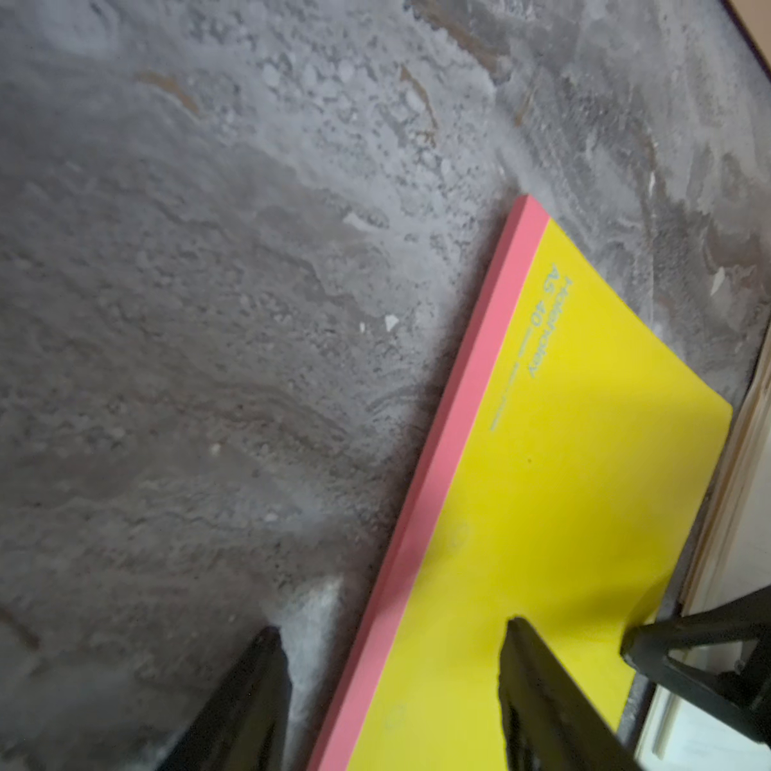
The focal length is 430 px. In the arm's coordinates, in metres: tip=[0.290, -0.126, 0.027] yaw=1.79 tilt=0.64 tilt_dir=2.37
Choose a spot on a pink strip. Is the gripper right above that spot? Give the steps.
Pink strip: at (527, 220)
Spot straight below the gripper: (371, 613)
Gap right in the picture ≈ 0.045 m
Gap up in the picture ≈ 0.089 m
Picture right, in the arm's axes = (cos(yaw), sin(yaw)) = (cos(1.79), sin(1.79)) = (-0.217, 0.976)
Picture up, in the arm's axes = (-sin(yaw), cos(yaw)) = (-0.976, -0.217)
Move = gap right × picture right + gap up × picture up = 0.045 × (-0.217, 0.976) + 0.089 × (-0.976, -0.217) = (-0.097, 0.025) m
Target = tip + move = (0.290, -0.126) + (-0.097, 0.025) = (0.193, -0.101) m
Length of the move = √((-0.097)² + 0.025²) = 0.100 m
Lined up (within 0.02 m)? 0.100 ≥ 0.02, so no
